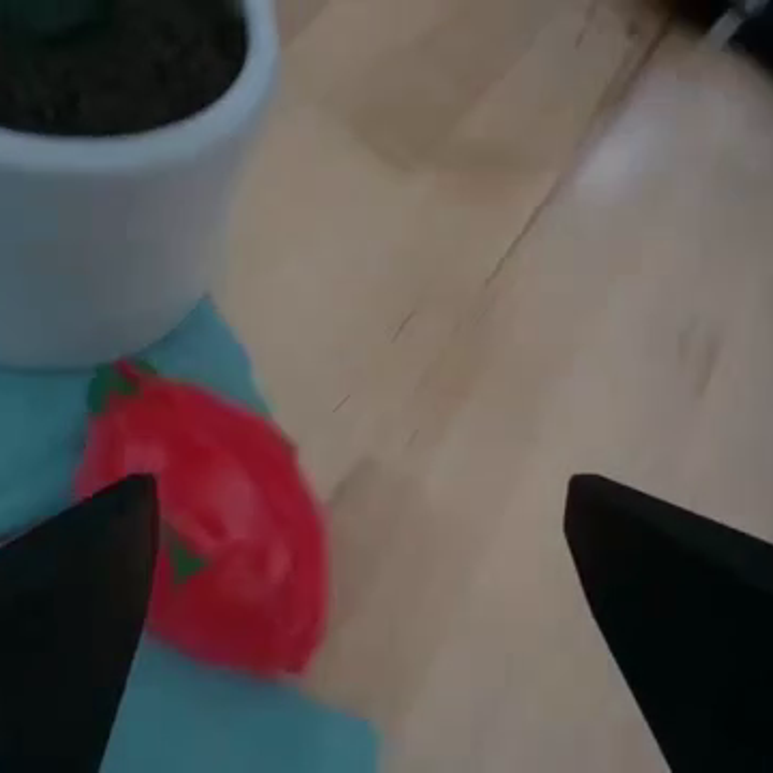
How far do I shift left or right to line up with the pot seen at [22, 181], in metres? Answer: 0.059 m to the left
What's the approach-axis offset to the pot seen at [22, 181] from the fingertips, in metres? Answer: Around 0.028 m
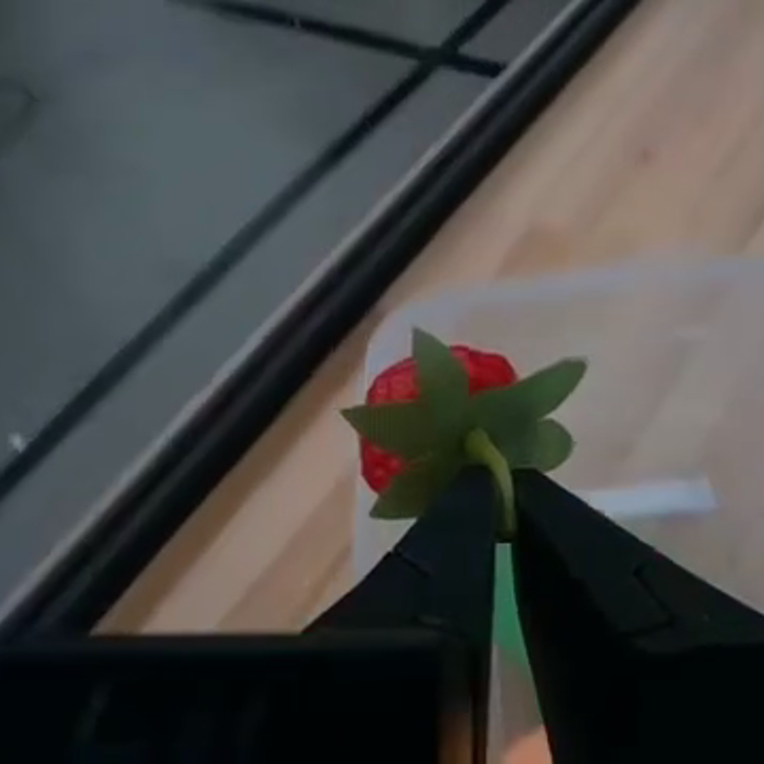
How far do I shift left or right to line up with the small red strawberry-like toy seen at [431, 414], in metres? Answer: 0.012 m to the left
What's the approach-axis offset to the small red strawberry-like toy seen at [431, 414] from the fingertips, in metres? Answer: Around 0.018 m
